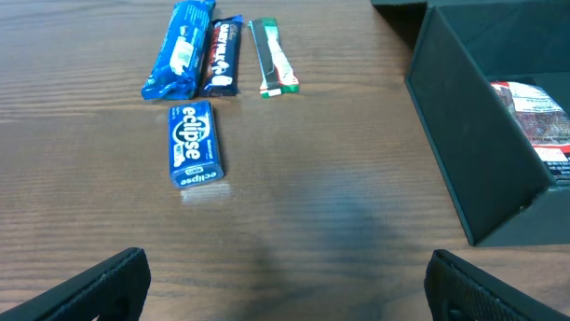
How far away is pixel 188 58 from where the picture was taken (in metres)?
0.292

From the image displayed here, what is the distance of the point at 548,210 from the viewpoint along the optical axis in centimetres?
16.2

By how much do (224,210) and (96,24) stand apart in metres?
0.366

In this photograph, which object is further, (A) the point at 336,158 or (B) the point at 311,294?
(A) the point at 336,158

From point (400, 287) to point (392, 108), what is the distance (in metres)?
0.166

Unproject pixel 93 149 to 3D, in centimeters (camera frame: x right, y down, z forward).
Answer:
(-17.8, -1.0, 27.8)

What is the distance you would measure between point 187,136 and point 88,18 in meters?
0.330

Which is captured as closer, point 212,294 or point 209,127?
point 212,294

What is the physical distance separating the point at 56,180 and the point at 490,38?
0.398 m

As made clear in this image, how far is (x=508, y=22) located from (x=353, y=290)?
253mm

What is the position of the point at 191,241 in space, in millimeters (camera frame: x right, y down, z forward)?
(-68, 59, 221)

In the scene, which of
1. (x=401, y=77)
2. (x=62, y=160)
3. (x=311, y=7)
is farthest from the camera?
(x=311, y=7)

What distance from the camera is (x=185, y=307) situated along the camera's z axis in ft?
0.636

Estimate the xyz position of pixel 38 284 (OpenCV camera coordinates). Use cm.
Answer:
(-17.0, 8.5, 20.7)

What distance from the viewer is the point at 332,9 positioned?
0.408 m

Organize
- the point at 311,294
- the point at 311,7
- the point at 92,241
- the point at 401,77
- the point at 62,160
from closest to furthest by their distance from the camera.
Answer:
the point at 311,294, the point at 92,241, the point at 62,160, the point at 401,77, the point at 311,7

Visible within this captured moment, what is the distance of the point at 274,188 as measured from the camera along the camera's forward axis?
0.243 meters

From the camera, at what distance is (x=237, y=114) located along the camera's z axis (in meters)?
0.296

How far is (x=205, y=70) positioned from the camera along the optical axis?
315 mm

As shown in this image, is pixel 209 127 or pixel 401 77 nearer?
pixel 209 127

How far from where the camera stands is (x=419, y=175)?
0.244 metres

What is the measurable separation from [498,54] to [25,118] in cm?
47.0

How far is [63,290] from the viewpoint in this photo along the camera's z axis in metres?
0.066
